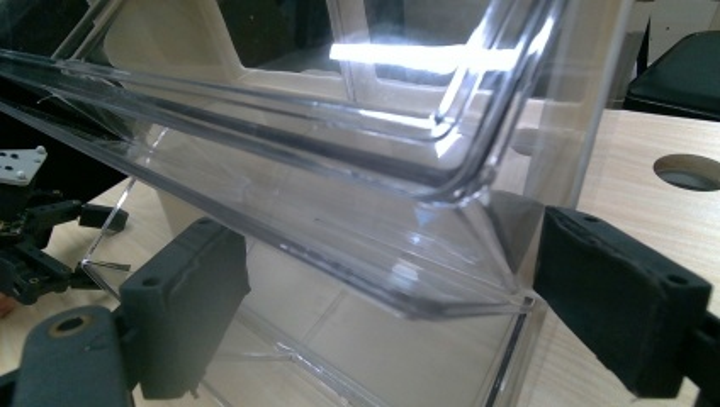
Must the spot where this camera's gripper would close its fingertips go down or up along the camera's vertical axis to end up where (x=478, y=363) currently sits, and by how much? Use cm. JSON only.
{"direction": "down", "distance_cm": 9.2}

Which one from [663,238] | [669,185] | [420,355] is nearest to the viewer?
[420,355]

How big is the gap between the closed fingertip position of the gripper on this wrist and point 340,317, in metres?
0.174

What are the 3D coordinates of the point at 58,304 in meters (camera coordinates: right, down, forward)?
(-0.273, 0.092, 0.333)

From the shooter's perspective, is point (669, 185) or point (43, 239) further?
point (43, 239)

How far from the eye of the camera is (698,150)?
32.4cm

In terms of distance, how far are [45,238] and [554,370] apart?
440 millimetres

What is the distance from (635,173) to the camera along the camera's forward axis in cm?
31.7

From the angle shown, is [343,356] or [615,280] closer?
[615,280]

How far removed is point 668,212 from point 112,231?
51.5 centimetres

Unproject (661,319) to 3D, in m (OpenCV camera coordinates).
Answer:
(0.053, 0.020, 0.064)

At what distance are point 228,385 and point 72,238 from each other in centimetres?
29.6

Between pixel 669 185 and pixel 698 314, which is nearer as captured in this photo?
pixel 698 314

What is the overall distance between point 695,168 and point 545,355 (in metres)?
0.243

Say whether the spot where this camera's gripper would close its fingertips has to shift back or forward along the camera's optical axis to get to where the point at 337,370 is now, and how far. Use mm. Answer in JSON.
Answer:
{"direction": "forward", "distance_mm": 127}

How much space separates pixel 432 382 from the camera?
0.730 feet

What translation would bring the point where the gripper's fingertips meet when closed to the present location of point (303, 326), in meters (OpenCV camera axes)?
(-0.050, 0.083, 0.156)

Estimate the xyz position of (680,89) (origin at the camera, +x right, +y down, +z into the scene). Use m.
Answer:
(0.715, -0.255, 0.817)

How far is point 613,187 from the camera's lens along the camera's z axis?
0.310 m

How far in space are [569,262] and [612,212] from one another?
25.7cm

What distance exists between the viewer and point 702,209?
0.276m

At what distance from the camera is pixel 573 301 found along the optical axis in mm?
84

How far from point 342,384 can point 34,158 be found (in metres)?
0.304

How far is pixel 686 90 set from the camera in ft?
2.638

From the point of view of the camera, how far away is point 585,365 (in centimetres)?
21.3

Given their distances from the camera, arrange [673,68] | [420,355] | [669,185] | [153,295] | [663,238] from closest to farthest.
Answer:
[153,295] → [420,355] → [663,238] → [669,185] → [673,68]

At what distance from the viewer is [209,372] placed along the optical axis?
25.6 centimetres
